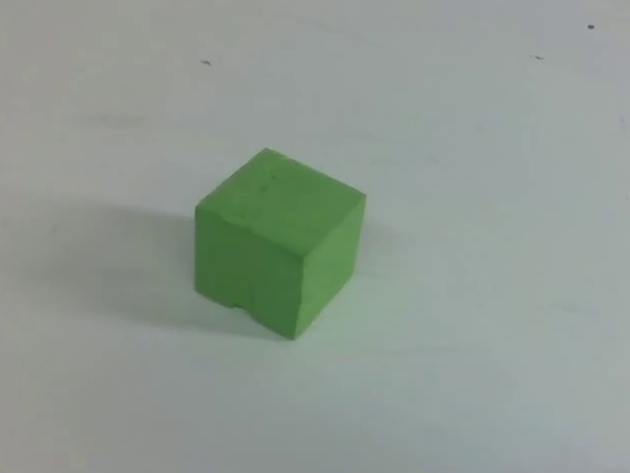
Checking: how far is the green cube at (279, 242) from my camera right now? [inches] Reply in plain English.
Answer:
The distance between the lens and the green cube at (279, 242) is 9.8 in.
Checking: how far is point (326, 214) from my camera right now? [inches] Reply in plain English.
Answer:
The distance between the lens and point (326, 214) is 10.2 in.
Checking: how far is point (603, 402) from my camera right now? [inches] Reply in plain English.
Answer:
The distance between the lens and point (603, 402) is 10.4 in.
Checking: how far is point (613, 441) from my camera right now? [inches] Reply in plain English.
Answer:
The distance between the lens and point (613, 441) is 10.0 in.
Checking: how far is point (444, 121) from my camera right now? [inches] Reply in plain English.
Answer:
The distance between the lens and point (444, 121) is 14.4 in.
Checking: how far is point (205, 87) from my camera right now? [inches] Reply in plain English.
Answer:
The distance between the lens and point (205, 87) is 14.3 in.
